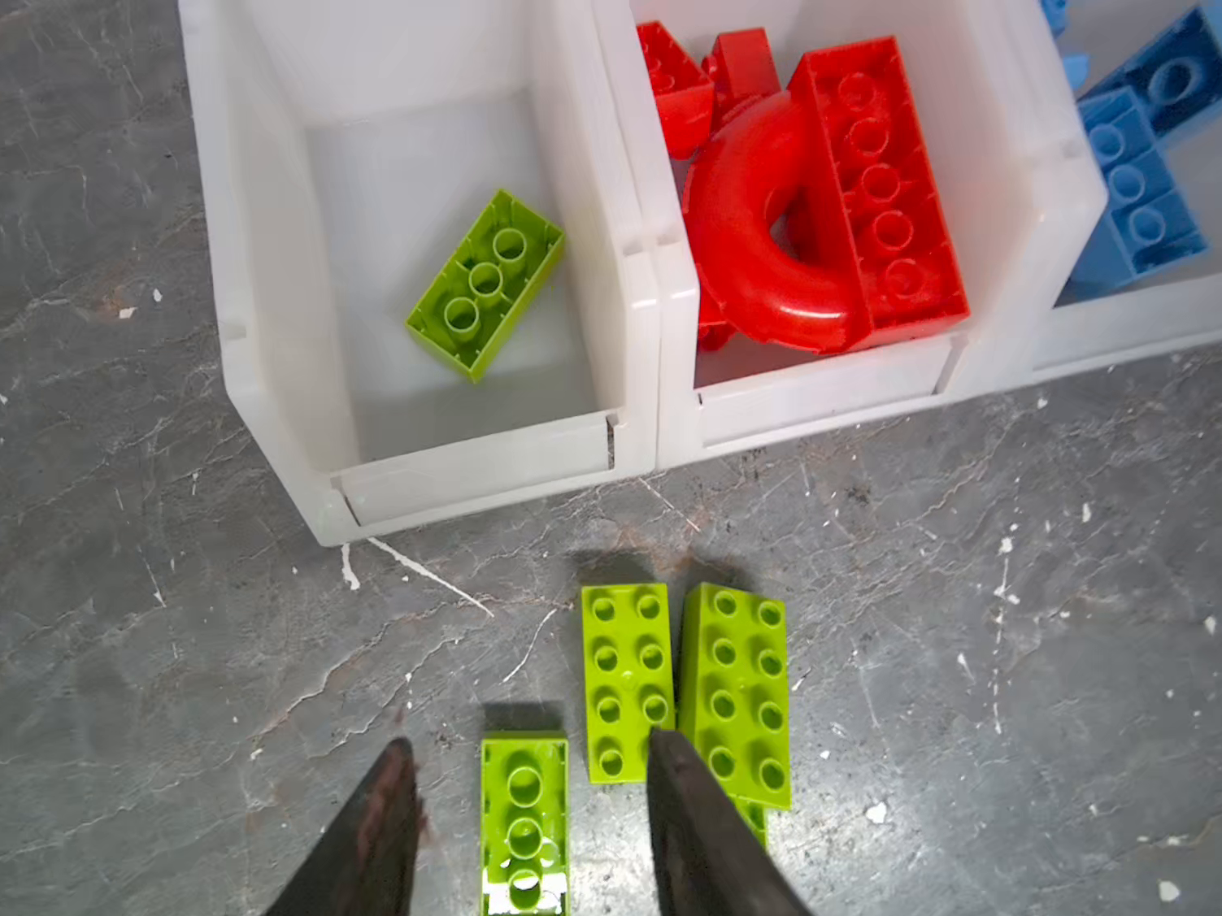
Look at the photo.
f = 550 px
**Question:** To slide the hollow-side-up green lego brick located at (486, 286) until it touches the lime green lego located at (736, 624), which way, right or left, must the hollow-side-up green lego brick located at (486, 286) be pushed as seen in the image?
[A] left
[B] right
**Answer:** [B]

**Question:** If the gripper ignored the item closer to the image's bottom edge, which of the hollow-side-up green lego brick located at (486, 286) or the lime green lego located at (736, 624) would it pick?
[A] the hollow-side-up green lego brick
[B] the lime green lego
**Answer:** [A]

